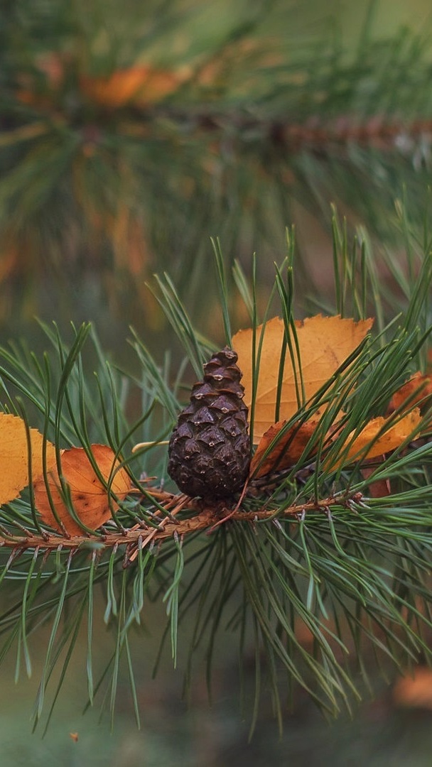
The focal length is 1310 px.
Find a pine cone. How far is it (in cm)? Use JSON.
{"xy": [212, 434], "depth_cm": 39.8}
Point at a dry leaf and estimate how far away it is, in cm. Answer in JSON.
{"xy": [312, 357], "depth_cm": 41.7}
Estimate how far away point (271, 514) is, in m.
0.397
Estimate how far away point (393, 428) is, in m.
0.401
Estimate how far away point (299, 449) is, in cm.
40.7
